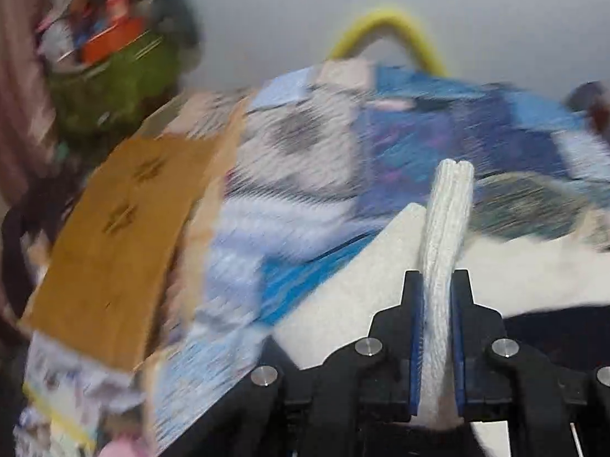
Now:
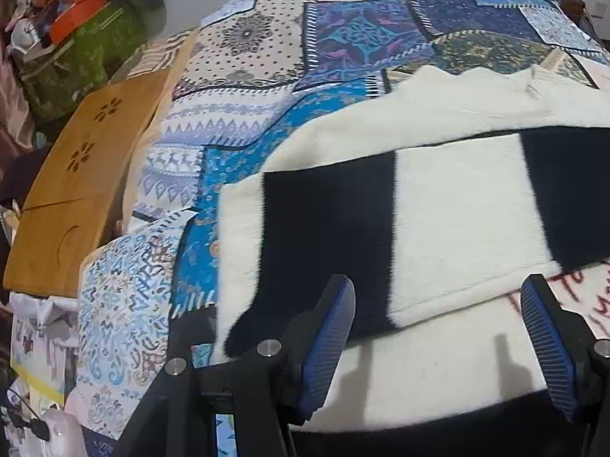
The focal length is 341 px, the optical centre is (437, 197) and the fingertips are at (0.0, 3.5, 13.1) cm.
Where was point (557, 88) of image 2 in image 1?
[589, 261]
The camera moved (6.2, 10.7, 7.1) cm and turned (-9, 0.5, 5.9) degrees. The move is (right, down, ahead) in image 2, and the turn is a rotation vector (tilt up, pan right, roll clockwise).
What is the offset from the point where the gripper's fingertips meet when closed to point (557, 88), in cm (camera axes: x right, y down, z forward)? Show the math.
Match in image 1: (589, 261)
Lens distortion: too large to triangulate
Estimated depth ≈ 30.9 cm
Right of the camera ≈ 11.8 cm
Down from the camera ≈ -10.7 cm
From the fingertips = (right, down, depth) - fingertips = (11.8, -10.7, 30.9) - (0.0, 3.5, 13.1) = (11.8, -14.2, 17.8) cm
Between the fingers? no
